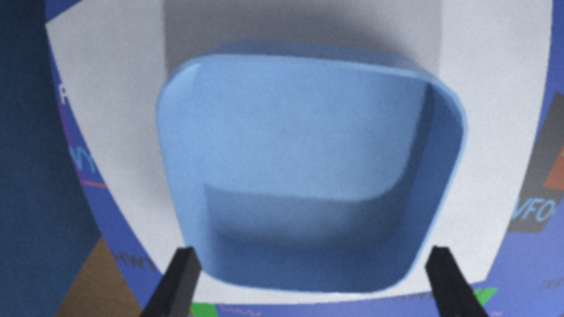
the point at [549, 121] left/right of gripper = Right
distance, fingertips to the tray at pixel [307, 164] = 9 cm
axial distance tip to the point at [549, 121] = 9 cm
